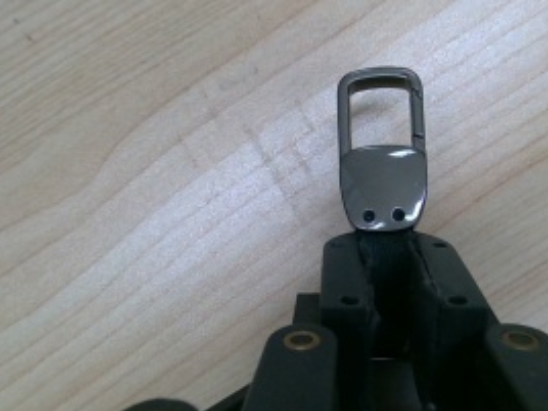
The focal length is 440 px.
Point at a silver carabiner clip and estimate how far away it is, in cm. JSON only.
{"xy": [383, 168], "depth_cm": 9.4}
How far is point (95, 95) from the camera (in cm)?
12.9
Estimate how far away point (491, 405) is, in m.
0.072
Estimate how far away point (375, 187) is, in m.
0.095
